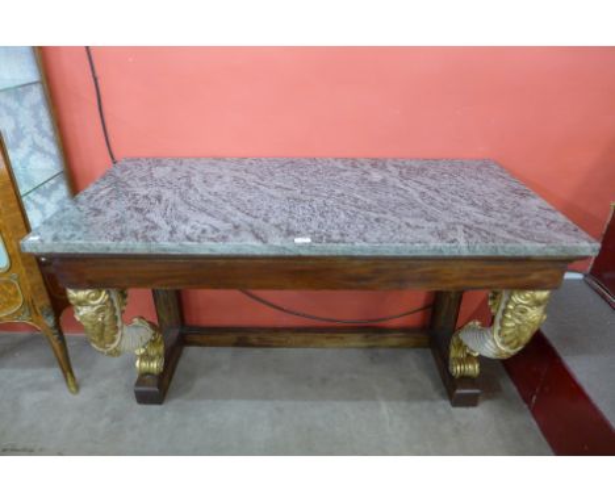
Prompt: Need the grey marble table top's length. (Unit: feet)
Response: It's about 5.5 feet long.

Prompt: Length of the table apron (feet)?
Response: I'd guess 4.9 feet.

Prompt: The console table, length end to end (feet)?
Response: Probably 5.5 feet.

